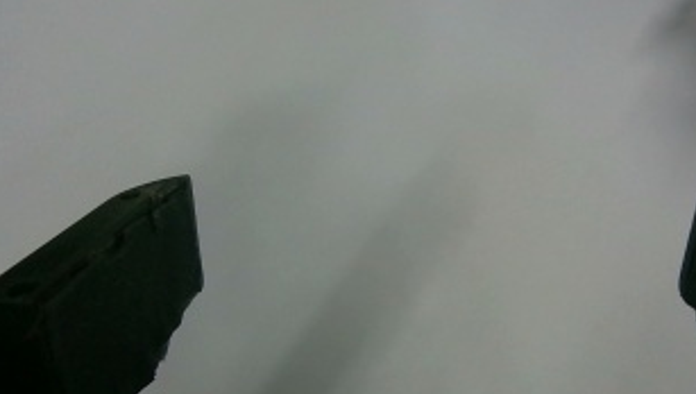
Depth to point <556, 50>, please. Seen from the camera, point <556, 50> lies at a depth of 10.9 in.
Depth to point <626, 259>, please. Seen from the camera, point <626, 259> lies at a depth of 9.3 in.
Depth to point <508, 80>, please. Seen from the camera, point <508, 80> lies at a depth of 10.5 in.
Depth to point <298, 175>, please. Seen from the camera, point <298, 175> lies at a depth of 9.6 in.
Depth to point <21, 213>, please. Seen from the camera, point <21, 213> lies at a depth of 9.1 in.
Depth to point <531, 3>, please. Seen from the camera, point <531, 3> lies at a depth of 11.3 in.
